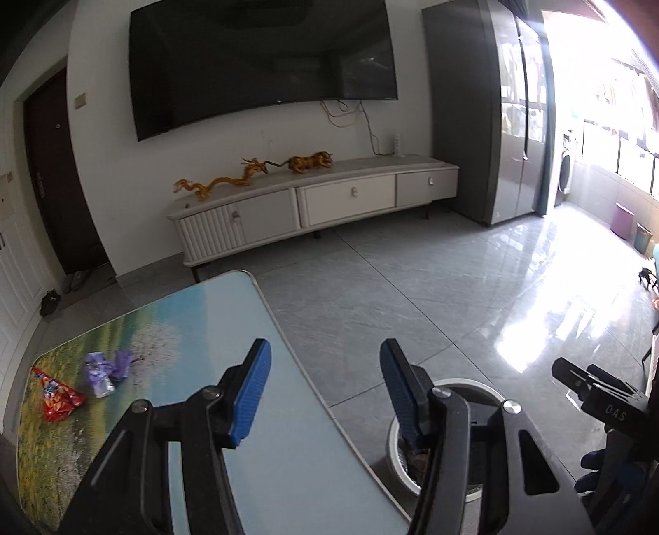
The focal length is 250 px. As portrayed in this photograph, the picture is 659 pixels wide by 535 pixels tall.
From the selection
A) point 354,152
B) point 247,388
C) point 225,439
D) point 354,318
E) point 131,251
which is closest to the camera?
point 225,439

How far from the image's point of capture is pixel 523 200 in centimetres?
150.8

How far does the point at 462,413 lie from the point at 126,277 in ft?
5.892

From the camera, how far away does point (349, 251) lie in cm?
135.4

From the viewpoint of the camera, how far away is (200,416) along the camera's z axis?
6.2 centimetres

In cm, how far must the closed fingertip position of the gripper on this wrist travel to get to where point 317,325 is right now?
82.1

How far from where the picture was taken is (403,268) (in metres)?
1.195

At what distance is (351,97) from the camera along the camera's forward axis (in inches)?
48.05

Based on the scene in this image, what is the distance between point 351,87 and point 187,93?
0.925 meters

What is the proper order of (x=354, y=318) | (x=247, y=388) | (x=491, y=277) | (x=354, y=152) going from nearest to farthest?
1. (x=247, y=388)
2. (x=354, y=318)
3. (x=491, y=277)
4. (x=354, y=152)

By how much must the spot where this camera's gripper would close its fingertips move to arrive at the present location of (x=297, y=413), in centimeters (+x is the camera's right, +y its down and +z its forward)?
(-2.7, 9.4, 8.3)

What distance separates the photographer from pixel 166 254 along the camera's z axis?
4.359ft

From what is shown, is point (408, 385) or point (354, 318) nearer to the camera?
point (408, 385)

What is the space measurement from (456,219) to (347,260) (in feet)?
3.108

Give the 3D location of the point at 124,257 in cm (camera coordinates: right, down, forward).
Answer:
(-126.5, -12.9, 120.8)

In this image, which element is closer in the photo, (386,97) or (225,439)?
(225,439)

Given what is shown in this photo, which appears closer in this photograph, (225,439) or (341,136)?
(225,439)

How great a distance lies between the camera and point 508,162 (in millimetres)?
1228

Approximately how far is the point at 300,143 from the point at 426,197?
876 mm

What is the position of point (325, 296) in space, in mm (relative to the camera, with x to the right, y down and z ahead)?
(-1, 80, 1070)

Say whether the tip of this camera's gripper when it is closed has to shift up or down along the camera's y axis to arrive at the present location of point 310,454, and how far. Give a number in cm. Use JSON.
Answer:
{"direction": "down", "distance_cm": 11.7}

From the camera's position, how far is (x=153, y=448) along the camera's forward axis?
50 mm

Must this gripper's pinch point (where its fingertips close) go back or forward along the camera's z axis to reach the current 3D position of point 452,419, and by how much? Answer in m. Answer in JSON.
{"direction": "back", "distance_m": 0.070}

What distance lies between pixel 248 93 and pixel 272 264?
37.12 inches

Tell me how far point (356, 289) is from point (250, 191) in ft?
2.185

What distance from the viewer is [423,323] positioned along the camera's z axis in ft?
2.927

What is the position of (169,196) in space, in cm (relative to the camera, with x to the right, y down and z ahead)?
(-87.6, -45.5, 116.0)
